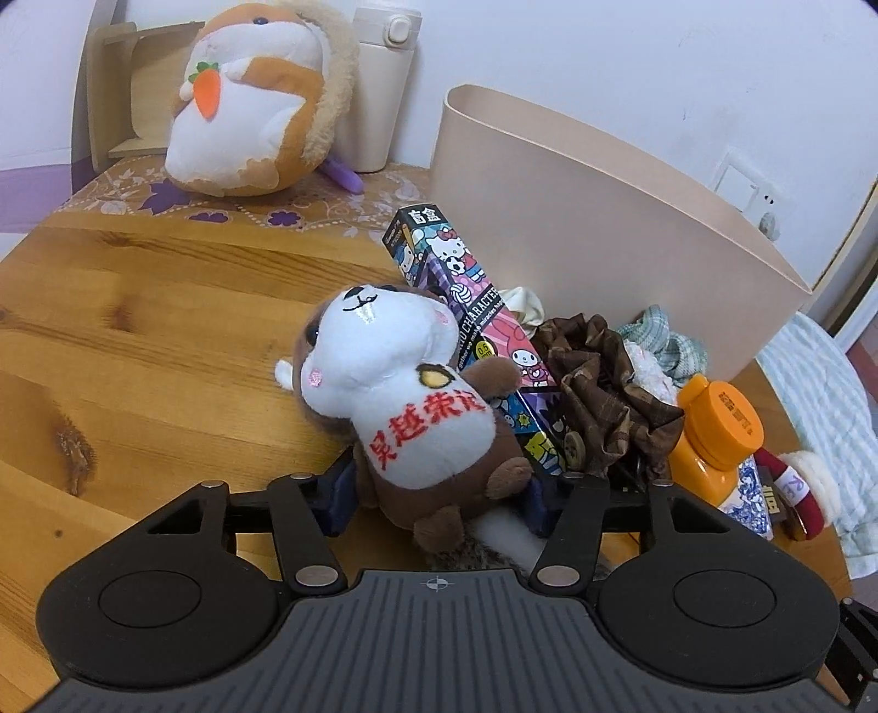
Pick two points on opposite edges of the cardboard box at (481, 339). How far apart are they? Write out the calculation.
Actual size ≈ 2.5 cm
Endpoints: (459, 354), (514, 318)
Apparent size = √((514 − 459)² + (354 − 318)²) = 66 px
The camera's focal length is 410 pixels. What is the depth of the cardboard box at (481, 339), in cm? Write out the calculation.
Distance = focal length × actual size / apparent size = 410 × 2.5 / 66 = 15.5 cm
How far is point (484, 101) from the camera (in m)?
0.312
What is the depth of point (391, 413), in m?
0.116
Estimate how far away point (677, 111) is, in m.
0.369
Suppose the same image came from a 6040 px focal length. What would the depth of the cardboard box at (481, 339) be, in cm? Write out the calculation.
Distance = focal length × actual size / apparent size = 6040 × 2.5 / 66 = 228.8 cm
